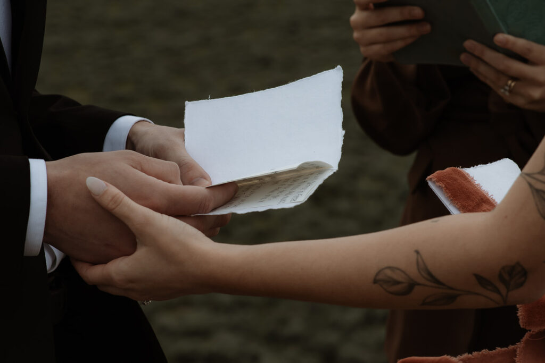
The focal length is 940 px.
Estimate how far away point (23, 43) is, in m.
0.87
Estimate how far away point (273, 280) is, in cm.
78.9
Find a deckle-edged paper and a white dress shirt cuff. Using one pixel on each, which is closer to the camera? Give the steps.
Deckle-edged paper: pixel (269, 141), depth ≈ 91.2 cm
White dress shirt cuff: pixel (37, 207), depth ≈ 82.0 cm
Depths: 82.0 < 91.2
Answer: white dress shirt cuff
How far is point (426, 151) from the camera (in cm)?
119.7
